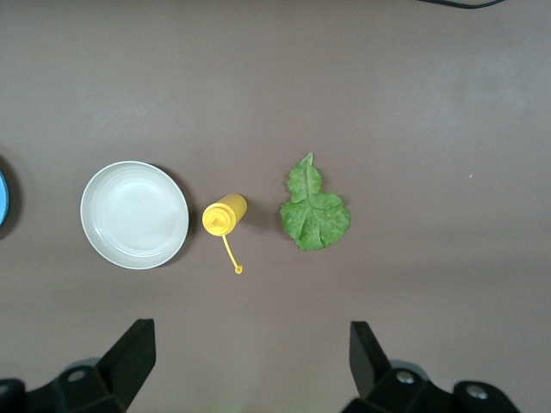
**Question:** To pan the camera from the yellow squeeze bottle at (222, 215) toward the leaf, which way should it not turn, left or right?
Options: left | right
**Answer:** left

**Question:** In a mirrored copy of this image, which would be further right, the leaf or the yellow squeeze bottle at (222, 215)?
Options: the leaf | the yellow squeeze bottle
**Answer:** the yellow squeeze bottle

